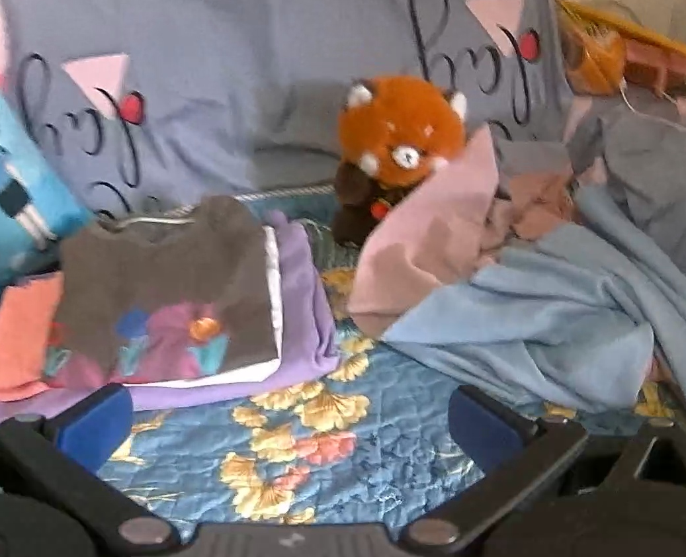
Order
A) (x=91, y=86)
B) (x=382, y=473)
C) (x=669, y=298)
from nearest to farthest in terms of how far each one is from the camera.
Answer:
(x=382, y=473) → (x=669, y=298) → (x=91, y=86)

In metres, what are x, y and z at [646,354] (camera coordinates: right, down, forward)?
(0.282, 0.070, 0.388)

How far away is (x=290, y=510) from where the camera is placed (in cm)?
36.3

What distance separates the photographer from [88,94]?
0.60 meters

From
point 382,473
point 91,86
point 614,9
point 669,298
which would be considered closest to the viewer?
point 382,473

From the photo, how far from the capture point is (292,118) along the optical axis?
0.65 m

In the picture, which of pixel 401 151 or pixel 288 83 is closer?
pixel 401 151

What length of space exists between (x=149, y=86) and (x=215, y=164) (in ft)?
0.48

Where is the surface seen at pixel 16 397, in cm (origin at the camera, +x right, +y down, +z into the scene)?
(-34.0, 12.9, 42.4)

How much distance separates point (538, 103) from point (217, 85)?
1.564ft

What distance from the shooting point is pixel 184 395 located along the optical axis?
0.43m

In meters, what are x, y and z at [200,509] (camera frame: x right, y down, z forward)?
(-0.113, 0.191, 0.359)

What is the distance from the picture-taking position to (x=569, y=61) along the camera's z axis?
0.63 meters

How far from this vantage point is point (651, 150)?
20.67 inches

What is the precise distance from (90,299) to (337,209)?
1.035 ft

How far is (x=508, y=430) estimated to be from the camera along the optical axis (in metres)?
0.10

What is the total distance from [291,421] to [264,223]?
271 millimetres

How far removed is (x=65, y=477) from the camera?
0.217ft

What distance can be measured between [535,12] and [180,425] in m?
0.72

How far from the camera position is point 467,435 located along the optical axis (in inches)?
4.92

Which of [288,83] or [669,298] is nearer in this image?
[669,298]

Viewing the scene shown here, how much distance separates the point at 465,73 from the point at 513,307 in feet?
1.23

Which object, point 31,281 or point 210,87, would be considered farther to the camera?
point 210,87
